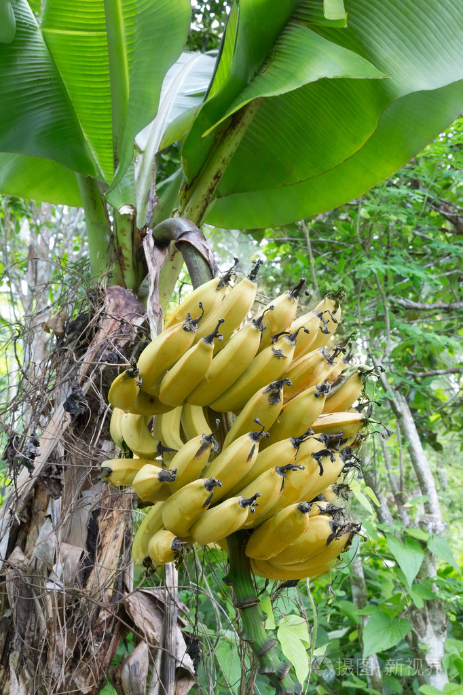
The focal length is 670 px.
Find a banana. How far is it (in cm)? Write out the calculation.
Location: (229, 363)
Edges: (196, 404), (271, 306)
Size in pixels = √((271 − 196)² + (404 − 306)²) = 123 px
Real size ≈ 17.1 cm
Depth = focal length × real size / size in pixels = 670 × 17.1 / 123 = 93.1 cm
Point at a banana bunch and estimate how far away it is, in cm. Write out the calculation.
Location: (243, 430)
Edges: (254, 572), (259, 261)
Size in pixels = √((259 − 254)² + (572 − 261)²) = 311 px
Real size ≈ 43.5 cm
Depth = focal length × real size / size in pixels = 670 × 43.5 / 311 = 93.7 cm
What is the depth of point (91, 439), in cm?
122.6
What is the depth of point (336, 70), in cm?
106.3
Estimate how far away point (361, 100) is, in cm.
132.5
